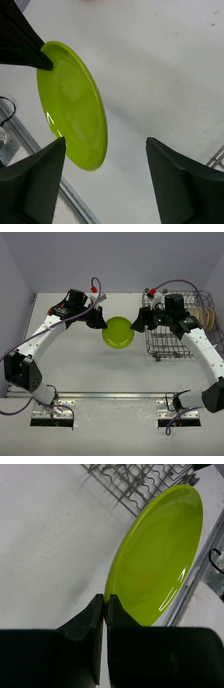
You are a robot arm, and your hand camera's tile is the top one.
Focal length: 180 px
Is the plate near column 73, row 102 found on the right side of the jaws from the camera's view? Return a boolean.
False
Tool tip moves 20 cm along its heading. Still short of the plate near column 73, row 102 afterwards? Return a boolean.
False
